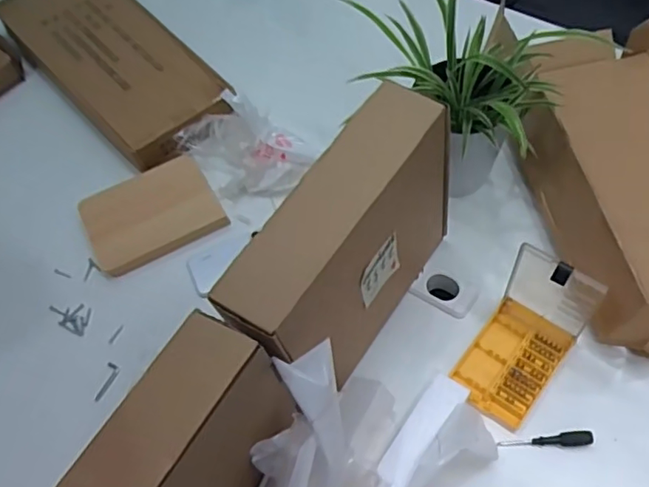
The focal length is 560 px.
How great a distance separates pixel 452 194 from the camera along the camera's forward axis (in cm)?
86.7

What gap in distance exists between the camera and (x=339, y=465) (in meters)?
0.578

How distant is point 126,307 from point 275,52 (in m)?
0.519

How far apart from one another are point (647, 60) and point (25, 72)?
1.084 metres

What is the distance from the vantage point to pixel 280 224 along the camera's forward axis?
550 mm

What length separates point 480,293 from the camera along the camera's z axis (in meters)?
0.792

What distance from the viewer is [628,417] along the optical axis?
0.659 m

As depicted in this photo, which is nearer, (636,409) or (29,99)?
(636,409)

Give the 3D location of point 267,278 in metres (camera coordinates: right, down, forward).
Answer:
(-0.052, 0.035, 0.526)

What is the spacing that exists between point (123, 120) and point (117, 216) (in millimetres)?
152

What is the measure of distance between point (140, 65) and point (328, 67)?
322 mm

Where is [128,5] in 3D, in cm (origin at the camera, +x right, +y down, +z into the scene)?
(-34.8, -42.2, 110.6)

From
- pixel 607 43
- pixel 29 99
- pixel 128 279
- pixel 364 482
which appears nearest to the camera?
pixel 364 482

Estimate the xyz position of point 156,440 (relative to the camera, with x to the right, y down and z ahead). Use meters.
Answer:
(-0.139, 0.165, 0.465)

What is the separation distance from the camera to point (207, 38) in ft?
3.411

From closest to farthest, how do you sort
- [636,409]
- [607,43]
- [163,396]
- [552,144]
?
[163,396] → [636,409] → [552,144] → [607,43]

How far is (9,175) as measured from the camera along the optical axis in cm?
103.6

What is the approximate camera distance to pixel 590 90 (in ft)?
3.064

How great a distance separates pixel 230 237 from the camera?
892 millimetres

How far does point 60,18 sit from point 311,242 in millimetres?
765

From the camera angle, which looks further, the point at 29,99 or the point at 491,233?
the point at 29,99

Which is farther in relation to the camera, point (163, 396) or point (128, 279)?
point (128, 279)

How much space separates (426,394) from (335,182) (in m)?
0.298
